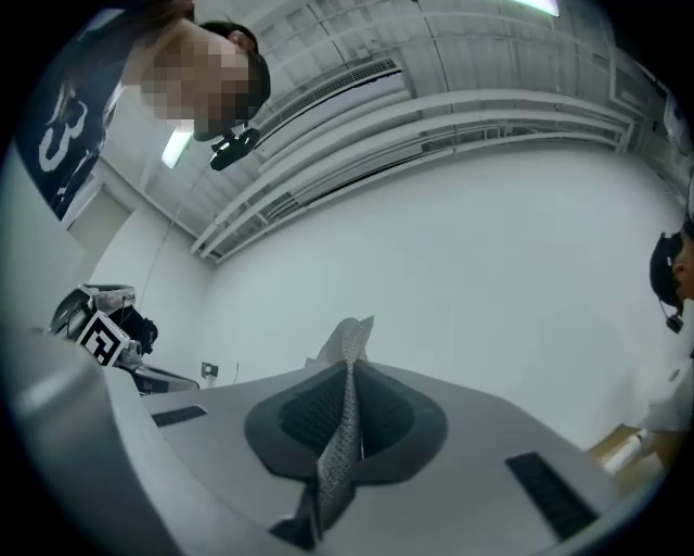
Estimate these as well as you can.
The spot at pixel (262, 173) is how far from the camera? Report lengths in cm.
I'd say 130.4 cm.
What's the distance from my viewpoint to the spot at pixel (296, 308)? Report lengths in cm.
I'd say 106.1 cm.
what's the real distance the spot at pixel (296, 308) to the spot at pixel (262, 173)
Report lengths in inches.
That's roughly 52.2 in.
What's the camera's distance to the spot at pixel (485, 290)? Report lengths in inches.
The depth is 23.1 in.
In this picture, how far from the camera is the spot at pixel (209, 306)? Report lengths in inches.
74.8 in from the camera.
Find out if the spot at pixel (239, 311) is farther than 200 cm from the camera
No
